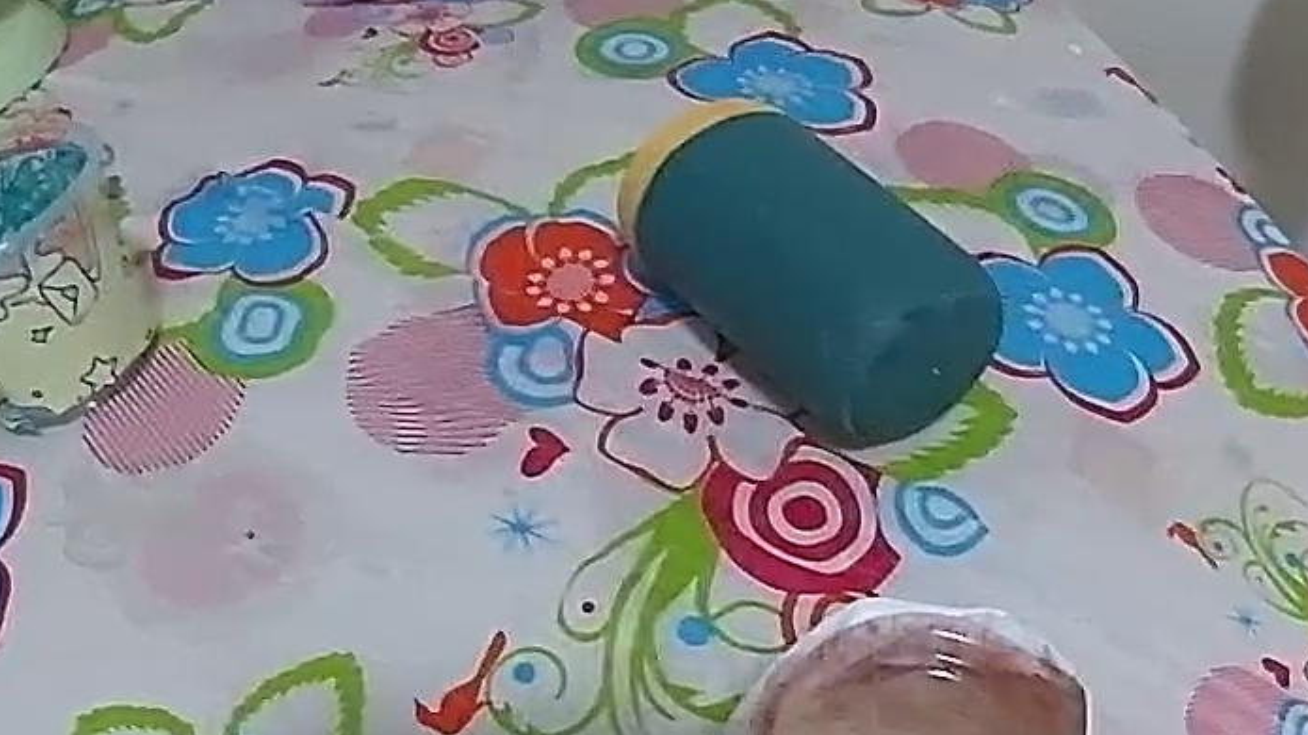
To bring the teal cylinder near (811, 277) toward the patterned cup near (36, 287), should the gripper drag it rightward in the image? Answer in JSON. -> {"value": "no"}
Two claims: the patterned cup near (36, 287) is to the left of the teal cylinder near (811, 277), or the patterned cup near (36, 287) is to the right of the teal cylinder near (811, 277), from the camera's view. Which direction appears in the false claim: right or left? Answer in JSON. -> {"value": "right"}
